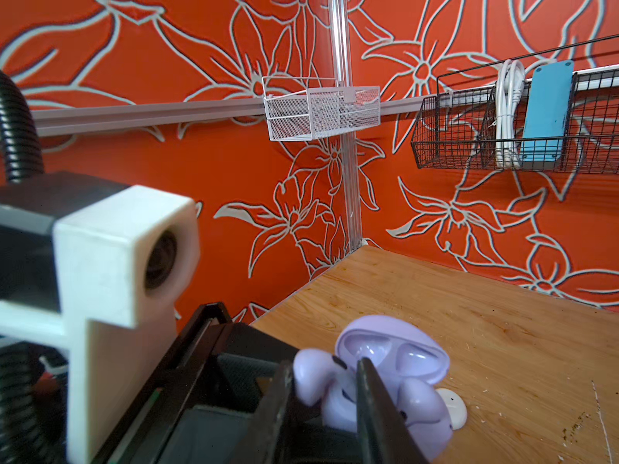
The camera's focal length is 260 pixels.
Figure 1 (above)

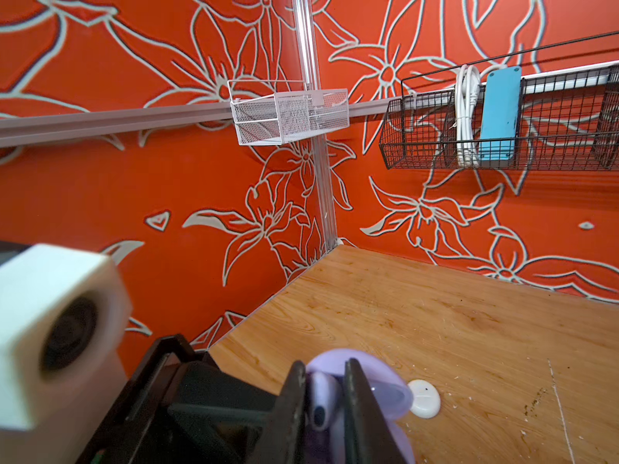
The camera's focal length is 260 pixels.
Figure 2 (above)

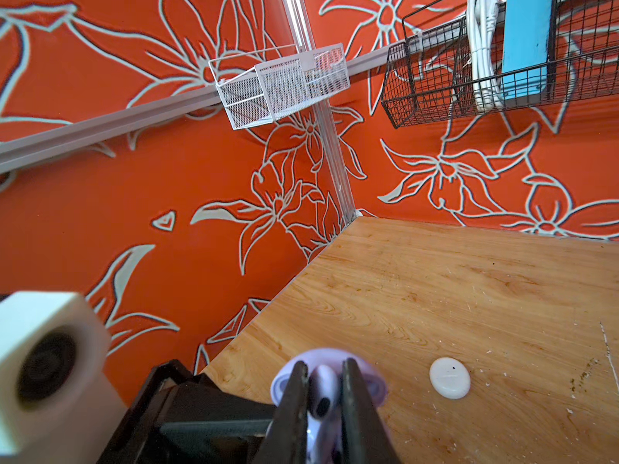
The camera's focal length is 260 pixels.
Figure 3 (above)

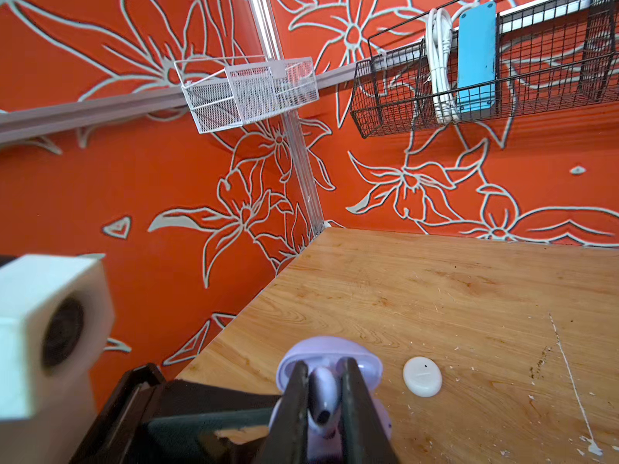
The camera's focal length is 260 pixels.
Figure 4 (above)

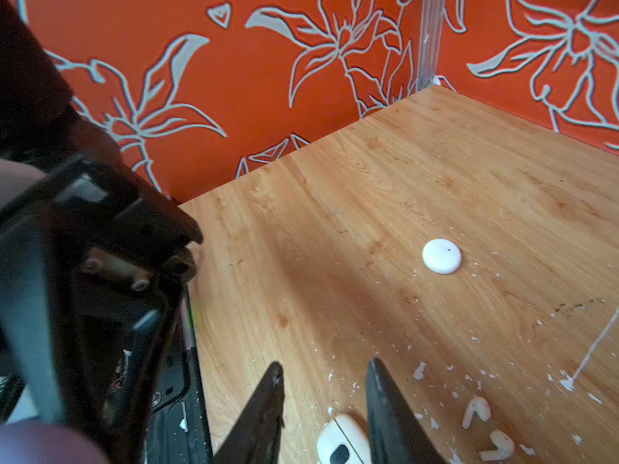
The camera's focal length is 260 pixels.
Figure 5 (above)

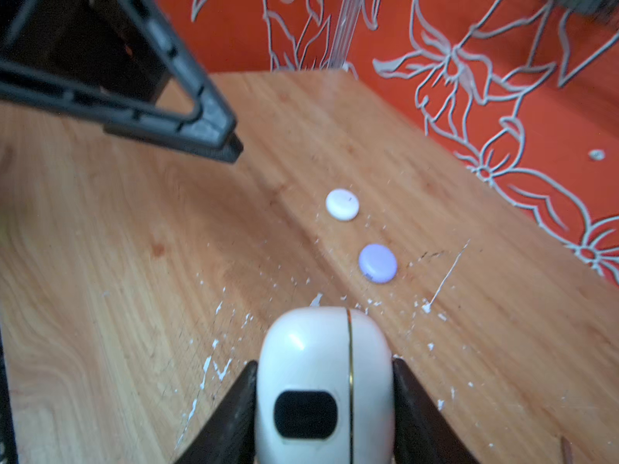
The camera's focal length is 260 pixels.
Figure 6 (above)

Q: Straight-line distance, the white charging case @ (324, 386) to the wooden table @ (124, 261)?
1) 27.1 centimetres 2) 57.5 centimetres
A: 1)
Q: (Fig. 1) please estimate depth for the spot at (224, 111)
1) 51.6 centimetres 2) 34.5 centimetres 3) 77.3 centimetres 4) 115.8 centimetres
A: 1)
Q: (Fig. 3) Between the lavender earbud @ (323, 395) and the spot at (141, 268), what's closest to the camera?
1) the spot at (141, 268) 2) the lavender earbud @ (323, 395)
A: 2)
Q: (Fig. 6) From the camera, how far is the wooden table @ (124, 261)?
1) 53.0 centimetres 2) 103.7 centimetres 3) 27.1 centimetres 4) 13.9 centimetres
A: 3)
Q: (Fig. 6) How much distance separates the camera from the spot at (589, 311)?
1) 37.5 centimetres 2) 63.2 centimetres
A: 1)
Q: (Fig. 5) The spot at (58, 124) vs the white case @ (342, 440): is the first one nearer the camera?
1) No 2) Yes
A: 2)
